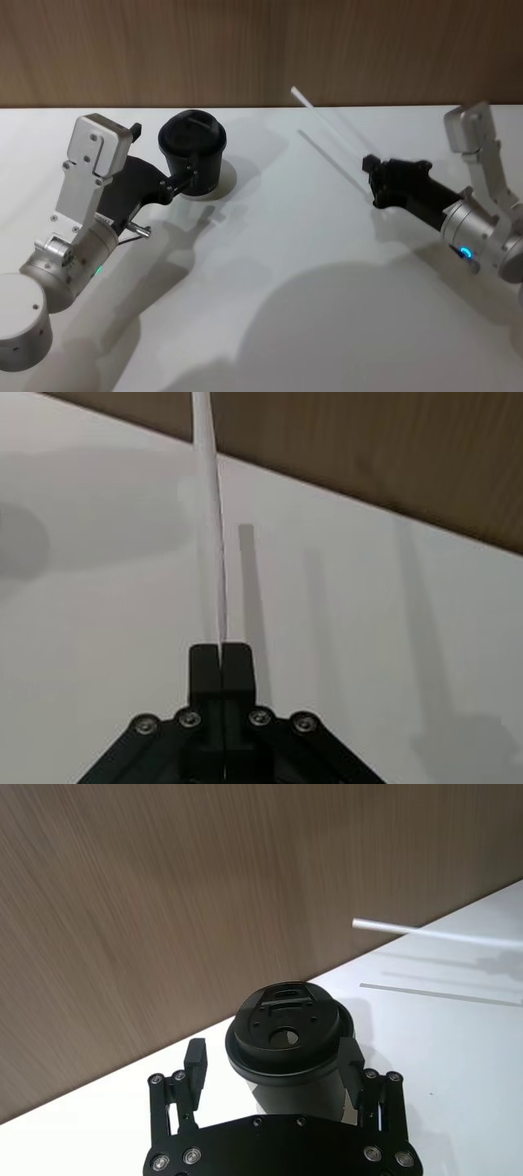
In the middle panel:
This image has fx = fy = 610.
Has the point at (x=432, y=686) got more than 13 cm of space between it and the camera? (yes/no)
yes

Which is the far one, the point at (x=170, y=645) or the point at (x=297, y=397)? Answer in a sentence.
It would be the point at (x=297, y=397).

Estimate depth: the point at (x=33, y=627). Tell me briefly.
Looks like 27.9 cm.

